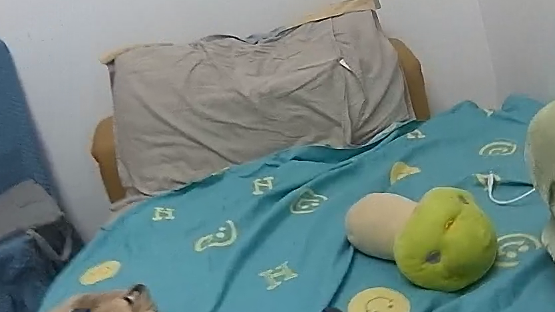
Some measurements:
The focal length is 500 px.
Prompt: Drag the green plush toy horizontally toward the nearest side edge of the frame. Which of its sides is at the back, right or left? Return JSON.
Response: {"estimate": "left"}

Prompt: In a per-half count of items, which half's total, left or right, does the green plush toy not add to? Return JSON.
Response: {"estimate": "left"}

